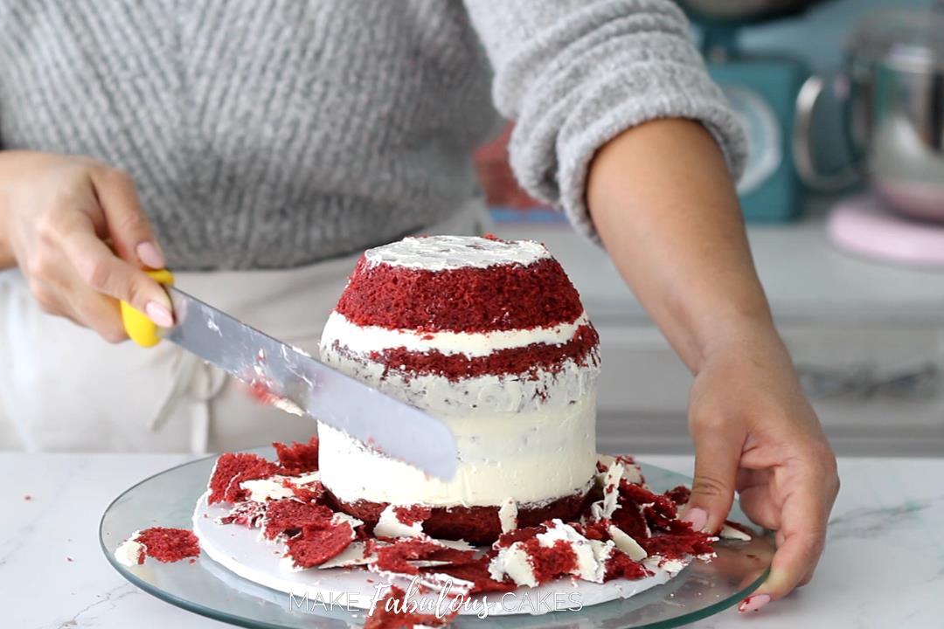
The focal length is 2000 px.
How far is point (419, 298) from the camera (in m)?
1.081
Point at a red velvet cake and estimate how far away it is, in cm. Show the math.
Pixel: (470, 379)
Endpoints: (437, 236), (502, 532)
Size in pixels = sqrt((502 - 437)^2 + (532 - 236)^2) = 303 px
Physical size ≈ 16.5 cm
Distance = focal length * physical size / size in pixels = 2000 * 16.5 / 303 = 108.9 cm
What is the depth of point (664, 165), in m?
1.271
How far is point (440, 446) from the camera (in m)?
1.032
